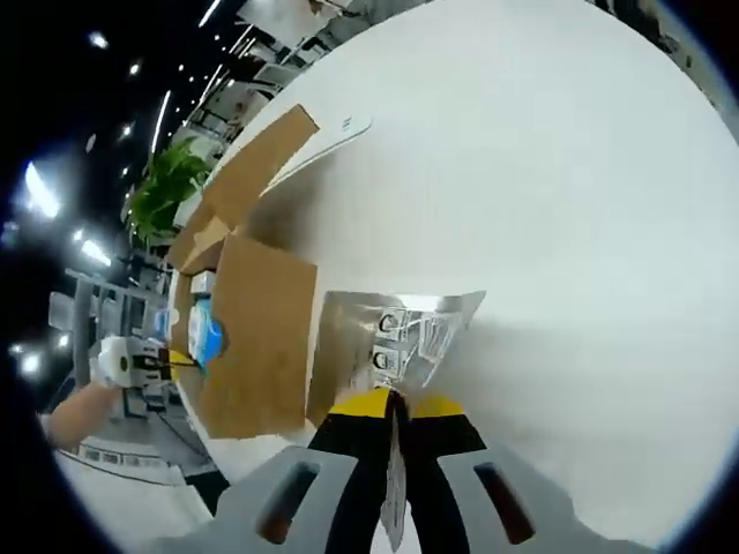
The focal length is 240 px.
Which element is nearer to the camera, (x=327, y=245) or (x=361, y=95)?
(x=327, y=245)

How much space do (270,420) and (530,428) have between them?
0.622ft

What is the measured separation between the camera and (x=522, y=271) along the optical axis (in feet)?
0.423

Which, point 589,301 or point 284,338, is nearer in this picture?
point 589,301

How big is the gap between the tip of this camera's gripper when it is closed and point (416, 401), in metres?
0.031

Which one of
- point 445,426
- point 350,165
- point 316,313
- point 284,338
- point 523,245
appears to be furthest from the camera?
point 350,165

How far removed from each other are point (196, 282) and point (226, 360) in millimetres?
228

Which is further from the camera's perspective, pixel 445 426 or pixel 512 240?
pixel 512 240

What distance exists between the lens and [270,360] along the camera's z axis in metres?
0.168

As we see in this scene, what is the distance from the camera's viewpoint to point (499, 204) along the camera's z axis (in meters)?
0.145

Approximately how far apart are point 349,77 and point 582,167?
0.441 metres

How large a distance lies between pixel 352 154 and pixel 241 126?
585.3 centimetres

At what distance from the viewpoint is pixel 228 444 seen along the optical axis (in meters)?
0.288

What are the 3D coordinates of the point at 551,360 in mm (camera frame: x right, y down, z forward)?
(90, 44, 108)

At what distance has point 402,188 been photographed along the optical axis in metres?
0.195

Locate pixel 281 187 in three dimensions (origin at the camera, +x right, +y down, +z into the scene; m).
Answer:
(-0.169, -0.149, 0.335)

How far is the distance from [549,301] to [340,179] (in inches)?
9.12

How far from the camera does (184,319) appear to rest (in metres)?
0.290

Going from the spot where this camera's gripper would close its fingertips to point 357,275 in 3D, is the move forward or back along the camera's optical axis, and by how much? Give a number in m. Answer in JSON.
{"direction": "forward", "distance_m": 0.070}

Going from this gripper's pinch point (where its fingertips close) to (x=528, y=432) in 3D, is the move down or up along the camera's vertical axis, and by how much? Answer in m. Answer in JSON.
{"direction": "down", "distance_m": 0.031}

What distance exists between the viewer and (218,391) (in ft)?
0.420

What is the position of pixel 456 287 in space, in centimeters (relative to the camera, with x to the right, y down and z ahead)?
(4.3, 0.4, 15.0)

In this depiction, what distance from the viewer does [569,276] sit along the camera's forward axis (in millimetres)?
112

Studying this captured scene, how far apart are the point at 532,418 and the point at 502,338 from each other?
0.172 feet

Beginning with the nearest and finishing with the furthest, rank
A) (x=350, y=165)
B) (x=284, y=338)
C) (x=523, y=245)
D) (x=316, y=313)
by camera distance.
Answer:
(x=523, y=245)
(x=284, y=338)
(x=316, y=313)
(x=350, y=165)

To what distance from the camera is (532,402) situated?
0.107 metres

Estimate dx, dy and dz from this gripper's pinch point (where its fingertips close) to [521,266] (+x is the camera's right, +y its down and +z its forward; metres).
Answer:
(0.068, -0.065, 0.002)
